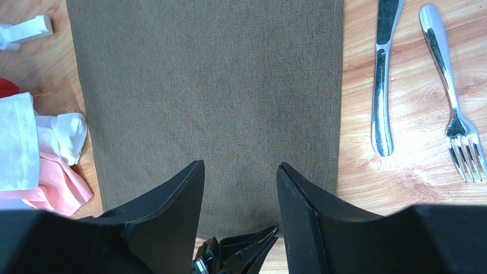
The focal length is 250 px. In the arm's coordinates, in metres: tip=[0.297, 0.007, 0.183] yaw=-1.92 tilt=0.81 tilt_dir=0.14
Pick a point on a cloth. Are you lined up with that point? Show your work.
Cloth: pixel (211, 85)
Spot straight below the gripper: (304, 126)
Error right in the image: about -0.130 m
Error up in the image: about 0.051 m
Image right, in the arm's axes = (cos(yaw), sin(yaw)) = (cos(-1.92), sin(-1.92)) = (-0.342, -0.940)
Image up, in the arm's axes = (-sin(yaw), cos(yaw)) = (0.940, -0.342)
Move = error right * image right + error up * image up = -0.130 * (-0.342, -0.940) + 0.051 * (0.940, -0.342) = (0.092, 0.105) m
New position = tip + move = (0.297, 0.007) + (0.092, 0.105) = (0.389, 0.112) m
Distance to move = sqrt(0.092^2 + 0.105^2) = 0.140 m
Lined up (within 0.02 m)? 0.140 >= 0.02, so no
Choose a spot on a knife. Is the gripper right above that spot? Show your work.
Knife: pixel (382, 85)
Spot straight below the gripper: (304, 126)
Error right in the image: about 0.078 m
Error up in the image: about 0.048 m
Image right, in the arm's axes = (cos(yaw), sin(yaw)) = (cos(-1.92), sin(-1.92)) = (-0.342, -0.940)
Image up, in the arm's axes = (-sin(yaw), cos(yaw)) = (0.940, -0.342)
Move = error right * image right + error up * image up = 0.078 * (-0.342, -0.940) + 0.048 * (0.940, -0.342) = (0.018, -0.090) m
New position = tip + move = (0.297, 0.007) + (0.018, -0.090) = (0.315, -0.083) m
Distance to move = sqrt(0.018^2 + (-0.090)^2) = 0.092 m
Lined up (within 0.02 m)? 0.092 >= 0.02, so no
